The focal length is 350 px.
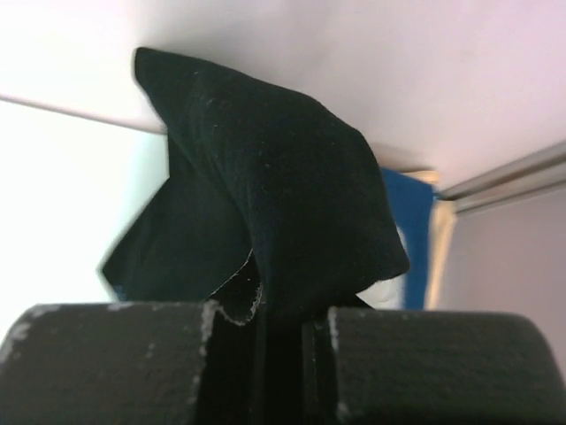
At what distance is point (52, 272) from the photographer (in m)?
0.337

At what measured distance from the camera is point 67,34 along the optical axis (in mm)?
225

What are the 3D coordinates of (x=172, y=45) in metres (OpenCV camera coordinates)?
(-0.074, -0.108, 0.220)

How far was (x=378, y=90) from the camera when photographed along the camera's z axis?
23.6 centimetres

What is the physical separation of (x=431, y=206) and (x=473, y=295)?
0.382 ft

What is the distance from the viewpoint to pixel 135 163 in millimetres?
374

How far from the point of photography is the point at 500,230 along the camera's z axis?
1.169 feet

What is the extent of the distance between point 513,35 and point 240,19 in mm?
139

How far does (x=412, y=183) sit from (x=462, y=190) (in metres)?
0.096

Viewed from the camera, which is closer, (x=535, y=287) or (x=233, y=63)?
(x=233, y=63)

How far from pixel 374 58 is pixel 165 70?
0.134m

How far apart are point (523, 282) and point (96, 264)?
41.4 cm

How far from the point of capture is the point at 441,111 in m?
0.250

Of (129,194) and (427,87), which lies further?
(129,194)

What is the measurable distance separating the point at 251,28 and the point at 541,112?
202 millimetres

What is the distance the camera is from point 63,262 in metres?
0.341

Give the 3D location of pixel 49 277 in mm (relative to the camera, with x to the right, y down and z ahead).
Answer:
(-234, 62, 336)

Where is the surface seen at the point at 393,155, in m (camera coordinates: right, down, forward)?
(0.107, -0.059, 0.346)

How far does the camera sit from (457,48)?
183mm

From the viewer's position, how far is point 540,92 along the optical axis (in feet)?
0.695

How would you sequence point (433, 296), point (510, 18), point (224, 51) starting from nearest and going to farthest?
point (510, 18) → point (224, 51) → point (433, 296)

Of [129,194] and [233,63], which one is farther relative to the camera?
[129,194]

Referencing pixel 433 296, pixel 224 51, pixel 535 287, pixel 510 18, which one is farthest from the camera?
pixel 433 296
